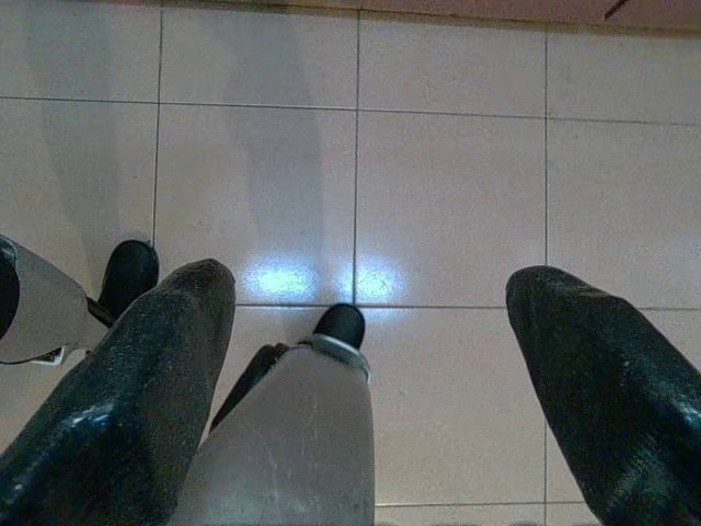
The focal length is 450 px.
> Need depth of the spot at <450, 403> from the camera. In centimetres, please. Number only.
64.6
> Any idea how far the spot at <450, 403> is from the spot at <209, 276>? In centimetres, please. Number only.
61.9
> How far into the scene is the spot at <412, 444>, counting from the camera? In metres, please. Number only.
0.642
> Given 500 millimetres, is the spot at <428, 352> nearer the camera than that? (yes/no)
no
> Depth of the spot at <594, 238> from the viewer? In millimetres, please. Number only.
663
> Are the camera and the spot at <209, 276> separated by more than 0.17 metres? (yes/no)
no
